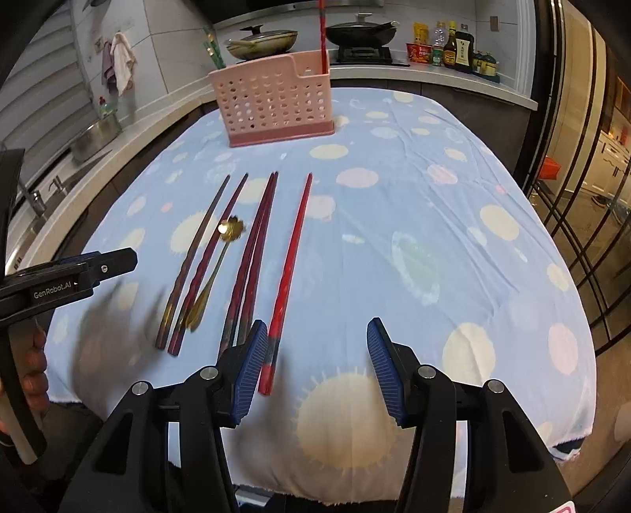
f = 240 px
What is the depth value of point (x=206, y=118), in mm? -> 539 mm
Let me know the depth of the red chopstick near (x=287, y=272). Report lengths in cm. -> 19.5 cm
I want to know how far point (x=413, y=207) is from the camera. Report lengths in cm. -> 22.8 cm
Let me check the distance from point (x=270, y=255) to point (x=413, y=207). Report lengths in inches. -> 5.8 in
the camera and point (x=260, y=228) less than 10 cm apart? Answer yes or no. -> No
